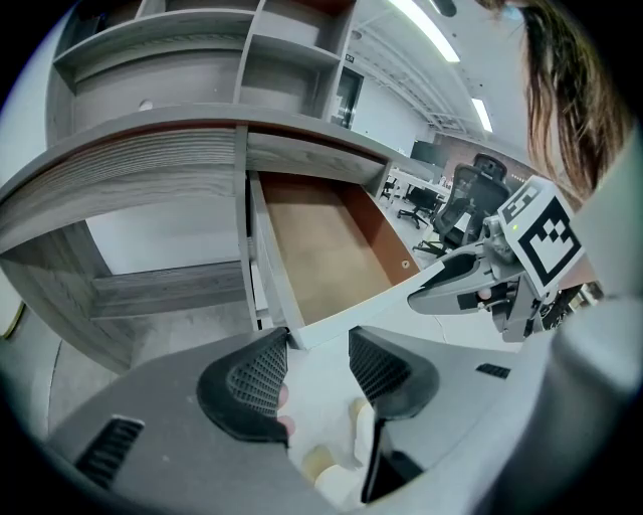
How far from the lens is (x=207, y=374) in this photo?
0.143 ft

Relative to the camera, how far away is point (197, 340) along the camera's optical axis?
1.628 ft

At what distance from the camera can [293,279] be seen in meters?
0.174

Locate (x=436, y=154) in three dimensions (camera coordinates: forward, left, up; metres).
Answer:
(1.602, -1.665, 1.451)

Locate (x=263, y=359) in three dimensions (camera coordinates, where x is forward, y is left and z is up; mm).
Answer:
(75, 32, -60)

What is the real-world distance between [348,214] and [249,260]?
7.36 inches

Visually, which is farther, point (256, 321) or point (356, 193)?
point (256, 321)

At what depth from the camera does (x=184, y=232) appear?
329 millimetres

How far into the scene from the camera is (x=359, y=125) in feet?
9.014

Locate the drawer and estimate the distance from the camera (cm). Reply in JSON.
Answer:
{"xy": [327, 251], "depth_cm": 21.2}

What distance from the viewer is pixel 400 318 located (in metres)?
0.823

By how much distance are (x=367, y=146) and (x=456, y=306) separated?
0.186 m

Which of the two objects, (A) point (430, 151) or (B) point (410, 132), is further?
(B) point (410, 132)

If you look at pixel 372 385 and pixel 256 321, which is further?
pixel 256 321

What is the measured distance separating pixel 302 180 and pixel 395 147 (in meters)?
4.701

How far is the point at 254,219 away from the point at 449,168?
2.637 m

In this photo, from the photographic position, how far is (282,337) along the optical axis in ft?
0.324

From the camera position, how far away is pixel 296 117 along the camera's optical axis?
94 millimetres
